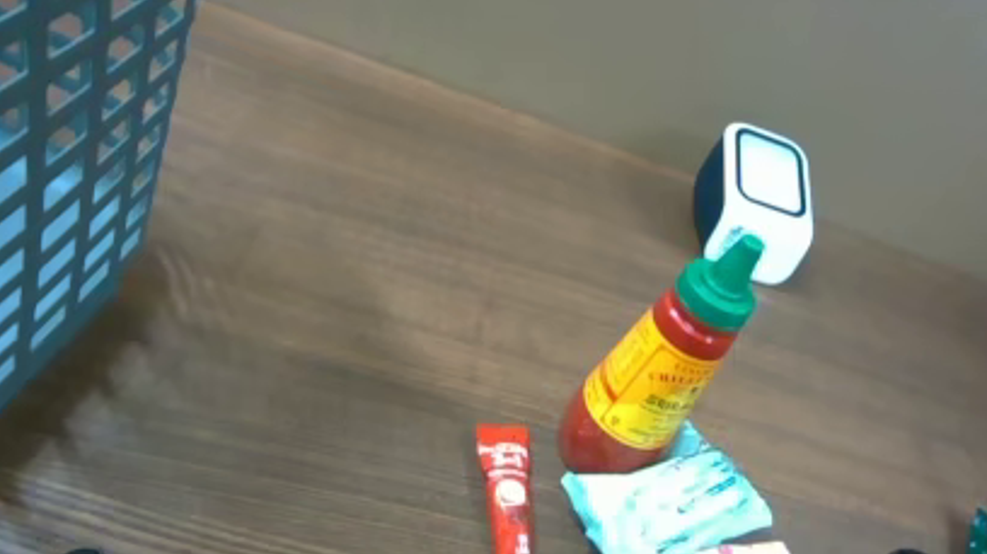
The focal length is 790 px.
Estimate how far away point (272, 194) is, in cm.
56.3
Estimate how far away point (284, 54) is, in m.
0.698
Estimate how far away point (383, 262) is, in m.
0.555
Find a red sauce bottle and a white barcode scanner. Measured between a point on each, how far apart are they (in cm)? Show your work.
Red sauce bottle: pixel (632, 405), depth: about 43.8 cm
White barcode scanner: pixel (751, 187), depth: about 68.3 cm
Offset across the image: about 21.6 cm
Depth offset = 68.3 - 43.8 = 24.5 cm
Straight-line distance = sqrt(offset across the image^2 + depth offset^2) = sqrt(21.6^2 + 24.5^2) = 32.7 cm
